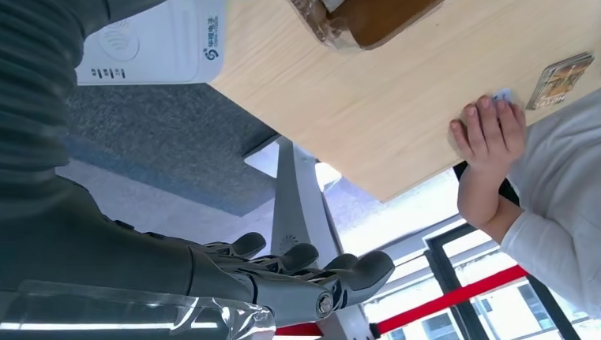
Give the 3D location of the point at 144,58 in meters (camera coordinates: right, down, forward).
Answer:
(-0.116, -0.083, 0.255)

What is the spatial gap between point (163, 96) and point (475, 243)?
3334mm

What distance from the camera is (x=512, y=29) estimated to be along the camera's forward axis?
14.82 inches

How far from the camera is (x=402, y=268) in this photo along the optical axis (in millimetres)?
3632

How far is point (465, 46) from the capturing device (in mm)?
379

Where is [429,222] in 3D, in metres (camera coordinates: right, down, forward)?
(1.202, 0.489, 3.162)

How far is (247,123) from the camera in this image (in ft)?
4.774

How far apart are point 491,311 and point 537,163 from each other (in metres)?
2.976

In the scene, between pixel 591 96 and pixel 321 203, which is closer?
pixel 591 96

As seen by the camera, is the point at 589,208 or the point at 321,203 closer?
the point at 589,208

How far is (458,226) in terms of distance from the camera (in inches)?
131.11

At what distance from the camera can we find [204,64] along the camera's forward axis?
274 mm

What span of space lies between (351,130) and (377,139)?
0.177 feet

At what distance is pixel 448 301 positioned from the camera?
1.359m

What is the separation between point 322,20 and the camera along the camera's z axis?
164 millimetres

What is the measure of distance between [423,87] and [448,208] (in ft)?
9.480
